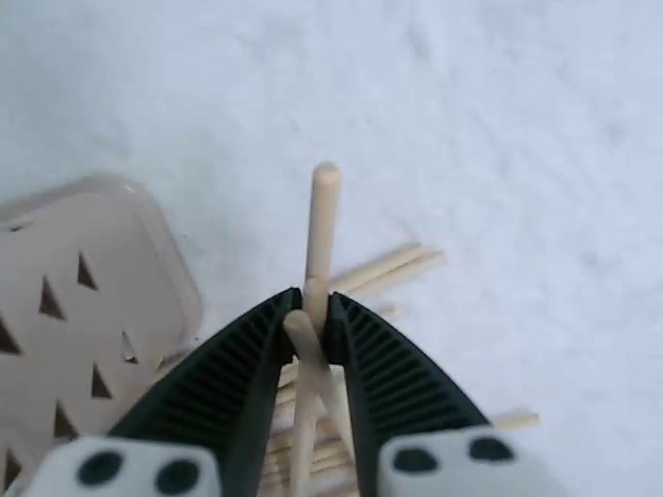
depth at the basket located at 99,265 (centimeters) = 13.9
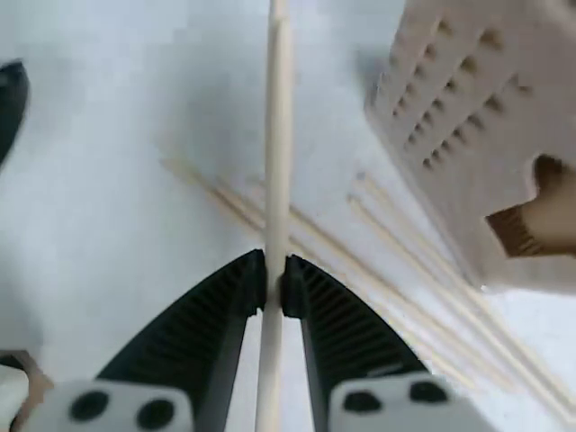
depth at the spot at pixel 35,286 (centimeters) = 26.3
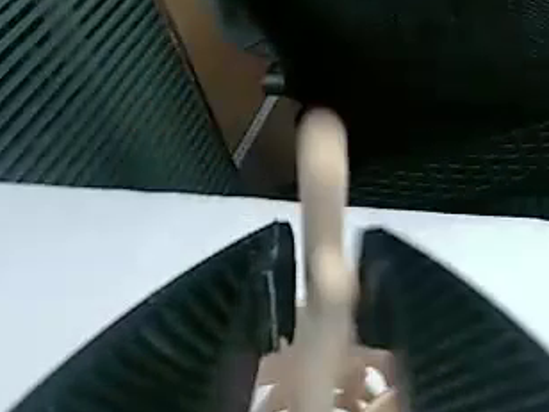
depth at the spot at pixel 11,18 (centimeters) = 89.9
